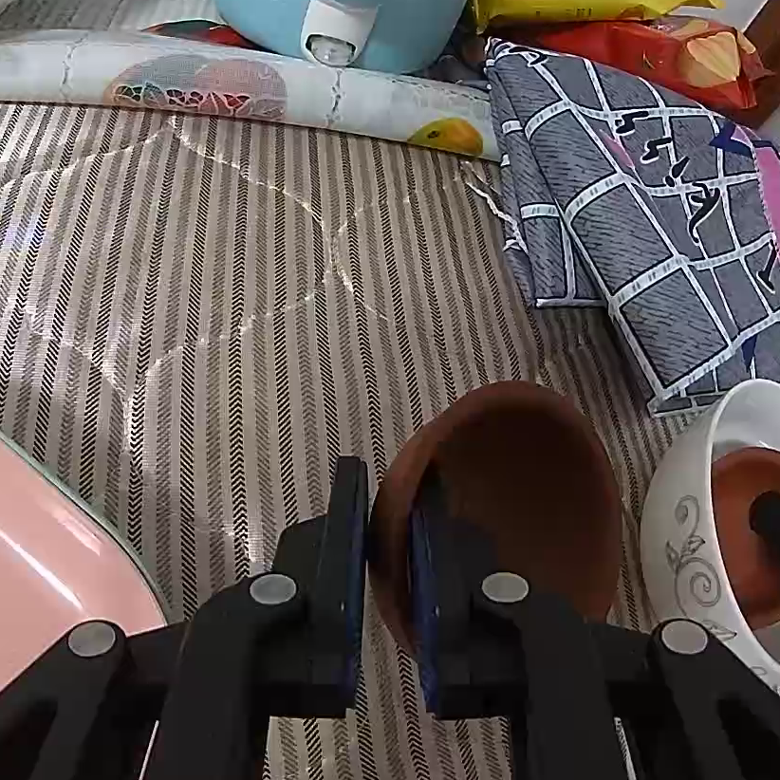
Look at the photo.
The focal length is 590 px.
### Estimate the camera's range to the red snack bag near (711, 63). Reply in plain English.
The camera is 285 mm from the red snack bag near (711, 63).

